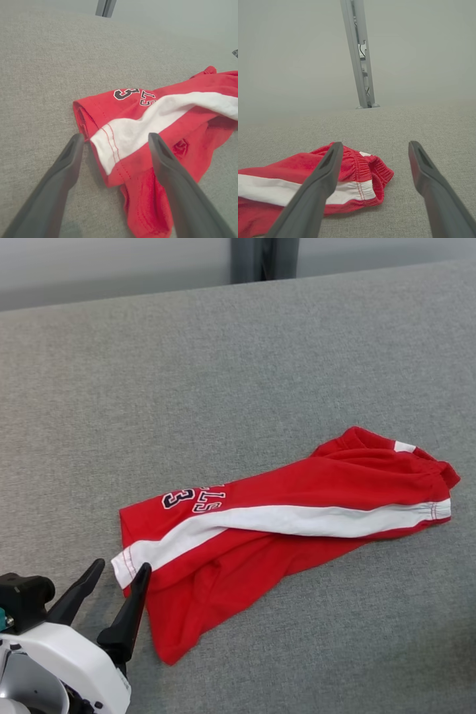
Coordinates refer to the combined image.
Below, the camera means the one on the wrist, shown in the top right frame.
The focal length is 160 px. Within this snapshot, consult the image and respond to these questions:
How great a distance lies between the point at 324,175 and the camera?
0.08 m

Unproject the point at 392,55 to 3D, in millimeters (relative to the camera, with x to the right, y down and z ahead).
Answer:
(143, -248, 648)

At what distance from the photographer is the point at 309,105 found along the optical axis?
2.540 feet

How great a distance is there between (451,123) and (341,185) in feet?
0.86

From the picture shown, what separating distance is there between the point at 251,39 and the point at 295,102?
276mm

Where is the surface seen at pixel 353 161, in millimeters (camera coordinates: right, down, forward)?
(-4, 48, 182)

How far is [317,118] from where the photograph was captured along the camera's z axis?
0.43 meters

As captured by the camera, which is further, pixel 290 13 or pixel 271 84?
pixel 271 84

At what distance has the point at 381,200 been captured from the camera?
180 millimetres

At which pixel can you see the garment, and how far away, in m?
[261,191], 0.182 m

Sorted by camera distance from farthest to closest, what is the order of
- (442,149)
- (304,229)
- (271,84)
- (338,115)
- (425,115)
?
(271,84)
(338,115)
(425,115)
(442,149)
(304,229)

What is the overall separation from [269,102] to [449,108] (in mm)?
735

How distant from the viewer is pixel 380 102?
751 millimetres

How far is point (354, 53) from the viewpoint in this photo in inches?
26.05

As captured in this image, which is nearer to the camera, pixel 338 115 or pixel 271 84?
pixel 338 115

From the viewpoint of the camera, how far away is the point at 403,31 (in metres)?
0.60

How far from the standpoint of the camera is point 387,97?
0.73m

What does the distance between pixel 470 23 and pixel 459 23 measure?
0.04 m
